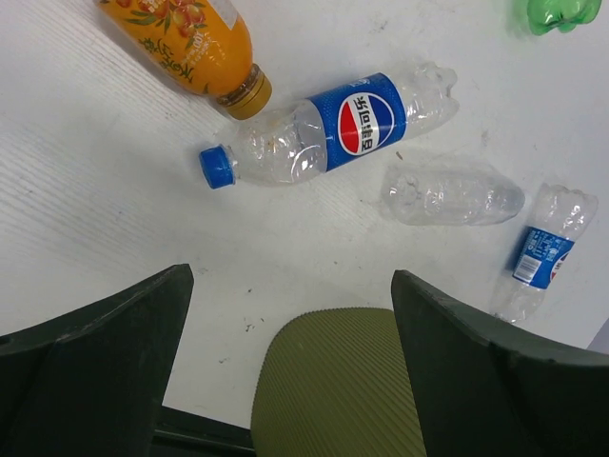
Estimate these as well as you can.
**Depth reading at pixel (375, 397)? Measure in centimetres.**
27.7 cm

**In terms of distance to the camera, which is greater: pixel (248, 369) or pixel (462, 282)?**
Pixel (462, 282)

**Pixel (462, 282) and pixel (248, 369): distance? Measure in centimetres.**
31.1 cm

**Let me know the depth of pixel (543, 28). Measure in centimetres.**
37.7 cm

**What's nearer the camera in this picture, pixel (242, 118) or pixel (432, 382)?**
Pixel (432, 382)

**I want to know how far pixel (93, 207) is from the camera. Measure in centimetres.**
27.9 cm

